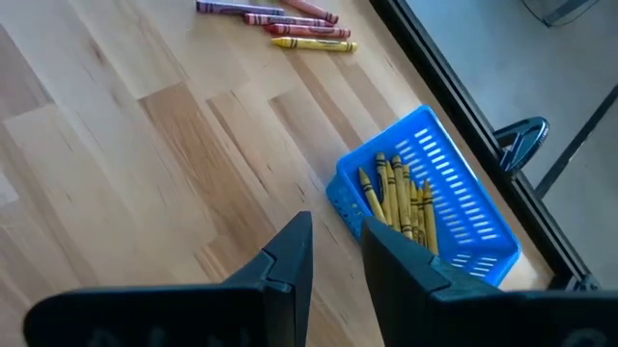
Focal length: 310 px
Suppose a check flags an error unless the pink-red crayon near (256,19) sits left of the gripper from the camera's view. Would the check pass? yes
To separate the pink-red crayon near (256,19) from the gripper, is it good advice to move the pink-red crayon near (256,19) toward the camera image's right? no
